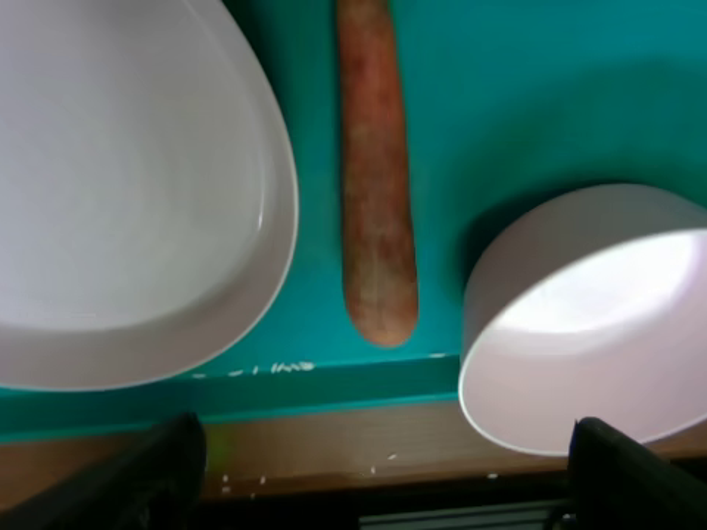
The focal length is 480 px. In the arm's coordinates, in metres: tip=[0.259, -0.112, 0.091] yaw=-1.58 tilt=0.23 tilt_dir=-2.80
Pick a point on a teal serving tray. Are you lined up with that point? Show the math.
Teal serving tray: at (572, 94)
Spot straight below the gripper: (369, 235)
Error right in the image: about 0.066 m
Error up in the image: about 0.036 m
Image right, in the arm's axes = (cos(yaw), sin(yaw)) = (cos(-1.58), sin(-1.58)) = (-0.009, -1.000)
Image up, in the arm's axes = (-sin(yaw), cos(yaw)) = (1.000, -0.009)
Move = error right * image right + error up * image up = 0.066 * (-0.009, -1.000) + 0.036 * (1.000, -0.009) = (0.035, -0.066) m
Target = tip + move = (0.259, -0.112) + (0.035, -0.066) = (0.294, -0.178) m
Distance to move = sqrt(0.035^2 + (-0.066)^2) = 0.075 m
Lined up (within 0.02 m)? 0.075 >= 0.02, so no
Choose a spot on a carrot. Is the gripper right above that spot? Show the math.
Carrot: at (379, 264)
Spot straight below the gripper: (369, 235)
Error right in the image: about 0.003 m
Error up in the image: about -0.010 m
Image right, in the arm's axes = (cos(yaw), sin(yaw)) = (cos(-1.58), sin(-1.58)) = (-0.009, -1.000)
Image up, in the arm's axes = (-sin(yaw), cos(yaw)) = (1.000, -0.009)
Move = error right * image right + error up * image up = 0.003 * (-0.009, -1.000) + (-0.010) * (1.000, -0.009) = (-0.010, -0.003) m
Target = tip + move = (0.259, -0.112) + (-0.010, -0.003) = (0.249, -0.115) m
Distance to move = sqrt((-0.010)^2 + (-0.003)^2) = 0.010 m
Lined up (within 0.02 m)? 0.010 < 0.02, so yes
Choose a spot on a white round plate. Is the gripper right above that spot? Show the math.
White round plate: at (108, 196)
Spot straight below the gripper: (369, 235)
Error right in the image: about -0.084 m
Error up in the image: about 0.006 m
Image right, in the arm's axes = (cos(yaw), sin(yaw)) = (cos(-1.58), sin(-1.58)) = (-0.009, -1.000)
Image up, in the arm's axes = (-sin(yaw), cos(yaw)) = (1.000, -0.009)
Move = error right * image right + error up * image up = -0.084 * (-0.009, -1.000) + 0.006 * (1.000, -0.009) = (0.007, 0.084) m
Target = tip + move = (0.259, -0.112) + (0.007, 0.084) = (0.266, -0.028) m
Distance to move = sqrt(0.007^2 + 0.084^2) = 0.084 m
Lined up (within 0.02 m)? 0.084 >= 0.02, so no
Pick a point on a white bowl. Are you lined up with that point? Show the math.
White bowl: at (641, 304)
Spot straight below the gripper: (369, 235)
Error right in the image: about 0.122 m
Error up in the image: about -0.058 m
Image right, in the arm's axes = (cos(yaw), sin(yaw)) = (cos(-1.58), sin(-1.58)) = (-0.009, -1.000)
Image up, in the arm's axes = (-sin(yaw), cos(yaw)) = (1.000, -0.009)
Move = error right * image right + error up * image up = 0.122 * (-0.009, -1.000) + (-0.058) * (1.000, -0.009) = (-0.059, -0.121) m
Target = tip + move = (0.259, -0.112) + (-0.059, -0.121) = (0.200, -0.233) m
Distance to move = sqrt((-0.059)^2 + (-0.121)^2) = 0.135 m
Lined up (within 0.02 m)? 0.135 >= 0.02, so no
